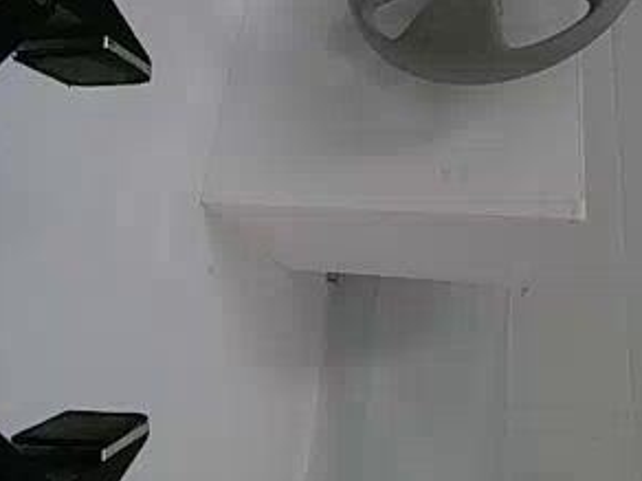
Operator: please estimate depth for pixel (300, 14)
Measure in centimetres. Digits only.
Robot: 58.9
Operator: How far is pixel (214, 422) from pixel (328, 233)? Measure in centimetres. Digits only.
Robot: 27.9
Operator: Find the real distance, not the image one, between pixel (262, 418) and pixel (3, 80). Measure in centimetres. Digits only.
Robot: 56.4
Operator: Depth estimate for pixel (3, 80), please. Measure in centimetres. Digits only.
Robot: 34.1
